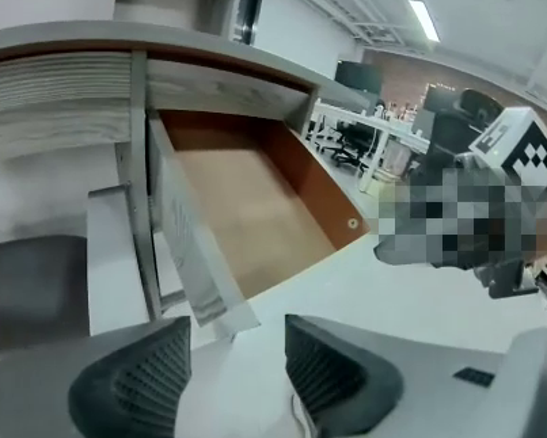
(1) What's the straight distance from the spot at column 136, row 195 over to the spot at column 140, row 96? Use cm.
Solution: 9.3 cm.
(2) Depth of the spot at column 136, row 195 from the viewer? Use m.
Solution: 0.169 m.
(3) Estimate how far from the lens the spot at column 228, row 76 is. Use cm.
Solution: 16.9 cm.
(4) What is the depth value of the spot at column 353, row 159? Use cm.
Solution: 302.3 cm.
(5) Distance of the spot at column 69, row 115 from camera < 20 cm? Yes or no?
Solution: Yes.
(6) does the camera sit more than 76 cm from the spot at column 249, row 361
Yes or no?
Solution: No.
